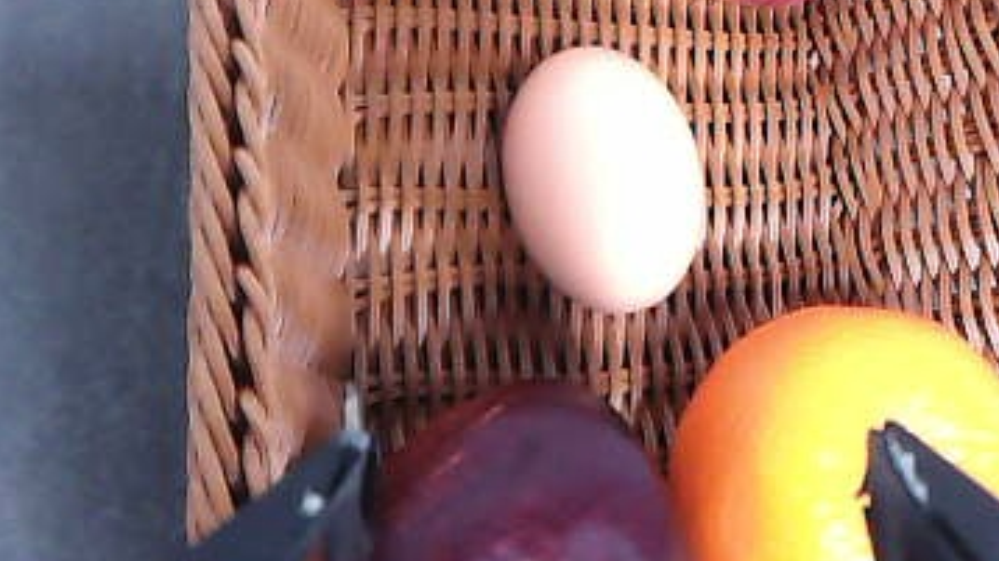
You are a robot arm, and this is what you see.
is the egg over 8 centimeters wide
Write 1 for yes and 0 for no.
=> 0
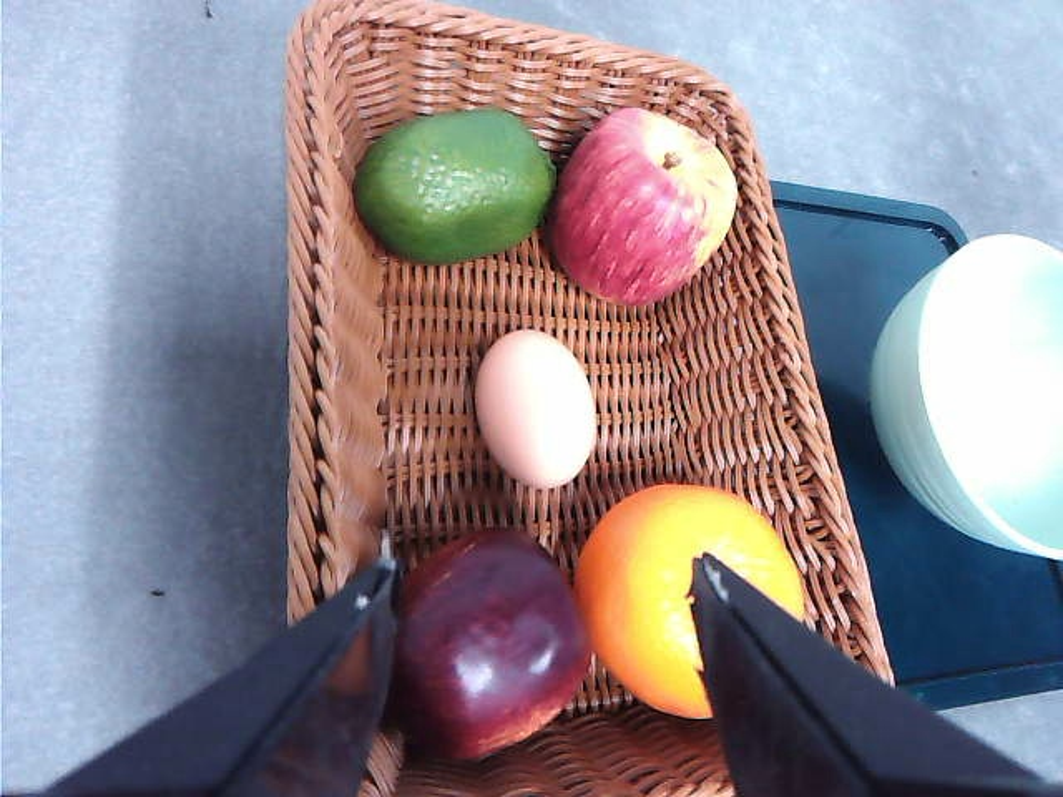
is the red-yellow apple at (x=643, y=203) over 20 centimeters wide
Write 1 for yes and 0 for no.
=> 0
